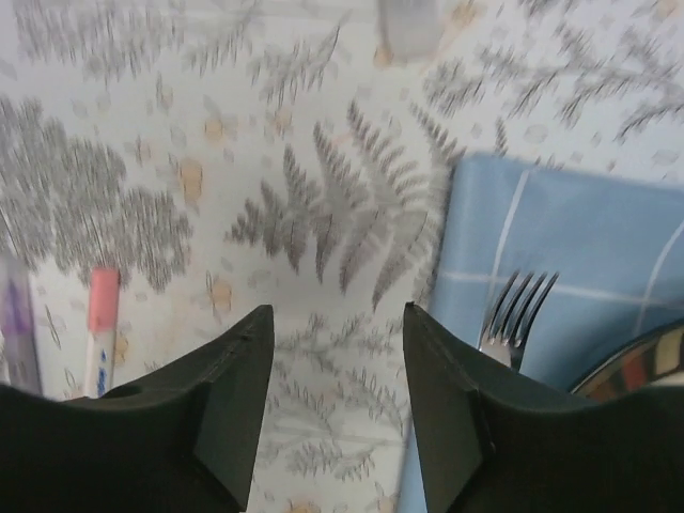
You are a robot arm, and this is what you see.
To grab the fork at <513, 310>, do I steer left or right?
right

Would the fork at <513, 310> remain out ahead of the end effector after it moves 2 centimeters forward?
yes

